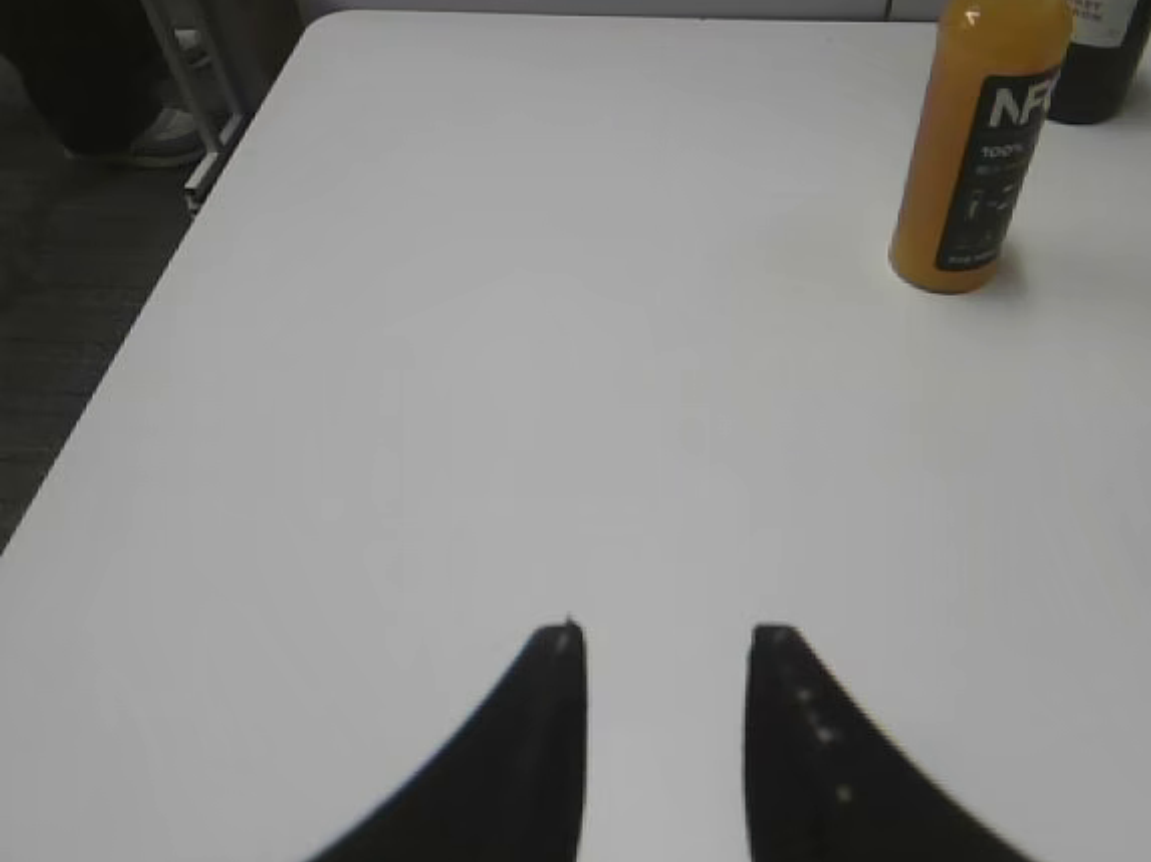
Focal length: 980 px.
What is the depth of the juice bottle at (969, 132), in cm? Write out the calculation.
Real span ~ 5.2 cm
Opposite edges: (919, 121), (1035, 147)
Apparent span = sqrt((1035 - 919)**2 + (147 - 121)**2) = 119 px
Depth = focal length * real span / apparent span = 980 * 5.2 / 119 = 42.8 cm
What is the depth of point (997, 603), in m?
0.385
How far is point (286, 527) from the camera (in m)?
0.425
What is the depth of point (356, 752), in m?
0.356
